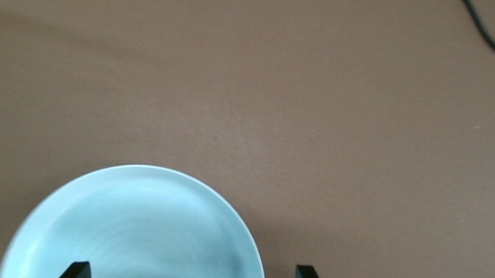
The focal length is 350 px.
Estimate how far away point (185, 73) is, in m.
0.277
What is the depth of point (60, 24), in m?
0.275
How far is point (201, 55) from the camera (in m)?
0.279
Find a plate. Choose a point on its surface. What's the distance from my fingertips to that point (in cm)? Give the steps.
Where the fingertips would meet: pixel (196, 273), depth: about 16.4 cm
Plate: pixel (169, 250), depth: about 25.7 cm
Ahead = object depth - fingertip depth = 25.7 - 16.4 = 9.3 cm
Right of the fingertips: about -2.6 cm
Down from the fingertips: about 1.7 cm
Straight-line distance = sqrt(ahead^2 + right^2 + down^2) = sqrt(9.3^2 + (-2.6)^2 + 1.7^2) = 9.8 cm
